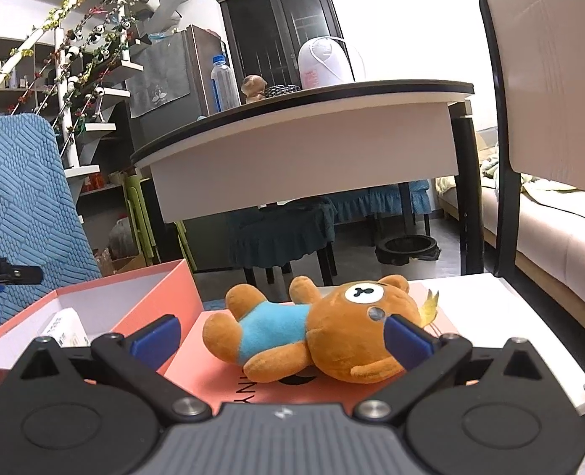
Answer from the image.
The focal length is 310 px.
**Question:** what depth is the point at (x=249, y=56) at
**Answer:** ~226.7 centimeters

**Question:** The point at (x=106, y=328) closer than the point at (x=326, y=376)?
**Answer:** no

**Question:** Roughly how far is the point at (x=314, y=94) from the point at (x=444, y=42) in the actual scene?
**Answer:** ~218.2 centimeters

